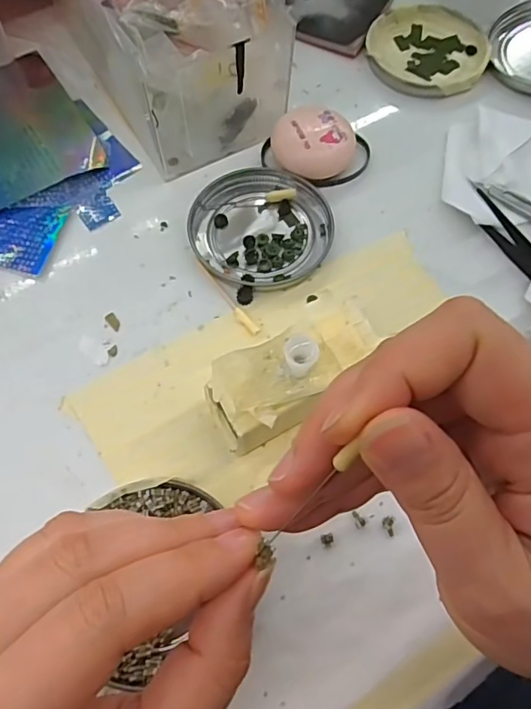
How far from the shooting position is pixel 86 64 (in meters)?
0.369

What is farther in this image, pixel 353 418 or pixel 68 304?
pixel 68 304

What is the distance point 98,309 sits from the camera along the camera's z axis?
0.288 meters

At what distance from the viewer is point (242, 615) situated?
14.3 centimetres

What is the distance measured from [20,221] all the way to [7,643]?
24.5 cm

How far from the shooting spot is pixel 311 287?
29.5 cm

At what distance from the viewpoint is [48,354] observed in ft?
0.914

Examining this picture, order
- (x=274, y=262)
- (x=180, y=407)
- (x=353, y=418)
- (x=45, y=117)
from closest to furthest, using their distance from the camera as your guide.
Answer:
(x=353, y=418), (x=180, y=407), (x=274, y=262), (x=45, y=117)

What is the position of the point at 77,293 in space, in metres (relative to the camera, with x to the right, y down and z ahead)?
(-0.101, -0.033, 0.293)

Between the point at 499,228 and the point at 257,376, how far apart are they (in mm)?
171

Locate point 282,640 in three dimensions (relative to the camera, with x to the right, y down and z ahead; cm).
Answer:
(0.7, 11.9, 22.5)

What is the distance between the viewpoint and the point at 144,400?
269 millimetres

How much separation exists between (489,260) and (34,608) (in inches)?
10.75

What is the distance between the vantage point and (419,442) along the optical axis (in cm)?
12.3

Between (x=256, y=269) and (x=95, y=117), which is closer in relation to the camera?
(x=256, y=269)

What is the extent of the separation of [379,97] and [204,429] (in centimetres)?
24.6

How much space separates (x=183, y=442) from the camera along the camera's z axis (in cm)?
25.9

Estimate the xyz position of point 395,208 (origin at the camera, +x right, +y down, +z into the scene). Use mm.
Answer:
(76, -86, 318)

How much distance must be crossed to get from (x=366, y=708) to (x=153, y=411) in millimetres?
156

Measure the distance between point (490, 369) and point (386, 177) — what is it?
0.233 metres

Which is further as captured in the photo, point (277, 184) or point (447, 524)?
point (277, 184)

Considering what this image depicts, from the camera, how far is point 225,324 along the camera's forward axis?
285mm

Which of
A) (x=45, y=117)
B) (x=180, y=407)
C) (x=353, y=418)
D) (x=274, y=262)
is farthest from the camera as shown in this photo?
(x=45, y=117)
